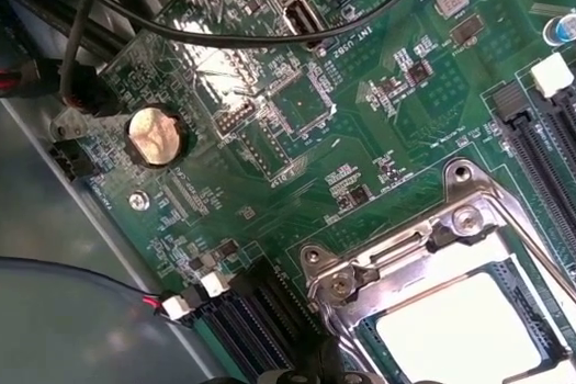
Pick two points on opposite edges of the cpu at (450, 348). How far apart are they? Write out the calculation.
Real size ≈ 4.3 cm
Edges: (403, 373), (517, 314)
Size in the image = √((517 - 403)² + (373 - 314)²) = 128 px
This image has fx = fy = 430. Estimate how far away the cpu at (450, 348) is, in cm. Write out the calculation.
Depth = focal length × real size / size in the image = 430 × 4.3 / 128 = 14.4 cm
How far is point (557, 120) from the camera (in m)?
0.115
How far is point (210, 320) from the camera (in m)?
0.172
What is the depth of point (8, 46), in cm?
17.1
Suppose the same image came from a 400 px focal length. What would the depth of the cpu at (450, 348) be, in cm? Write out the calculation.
Depth = focal length × real size / size in the image = 400 × 4.3 / 128 = 13.4 cm
